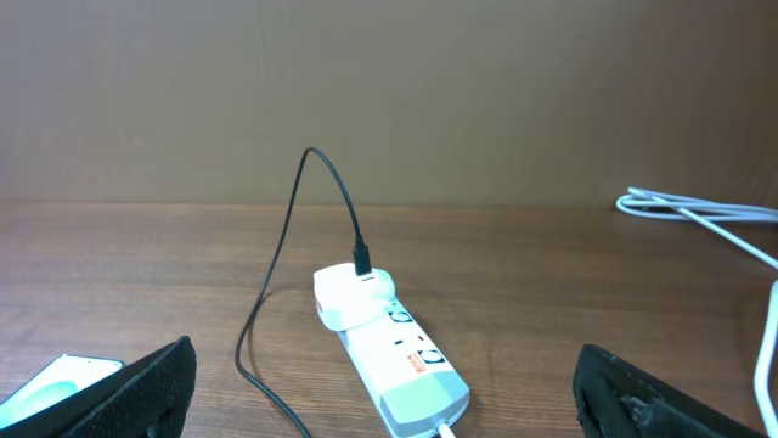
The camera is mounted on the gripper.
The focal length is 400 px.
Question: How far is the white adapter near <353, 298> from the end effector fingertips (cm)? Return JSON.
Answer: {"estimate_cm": 24.4}

